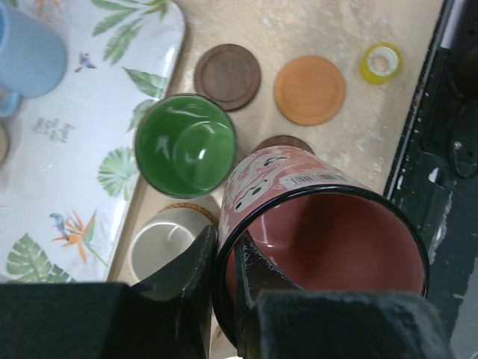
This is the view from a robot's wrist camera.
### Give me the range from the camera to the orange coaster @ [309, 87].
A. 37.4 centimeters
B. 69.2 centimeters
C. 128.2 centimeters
A

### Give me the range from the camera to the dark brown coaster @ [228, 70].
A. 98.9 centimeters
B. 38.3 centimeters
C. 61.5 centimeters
B

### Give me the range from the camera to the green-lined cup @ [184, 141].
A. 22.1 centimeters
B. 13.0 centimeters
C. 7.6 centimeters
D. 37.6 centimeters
D

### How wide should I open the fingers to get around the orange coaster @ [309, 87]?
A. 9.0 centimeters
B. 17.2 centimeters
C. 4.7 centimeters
A

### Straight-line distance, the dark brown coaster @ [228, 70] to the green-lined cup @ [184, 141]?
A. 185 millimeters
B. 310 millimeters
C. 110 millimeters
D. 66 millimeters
C

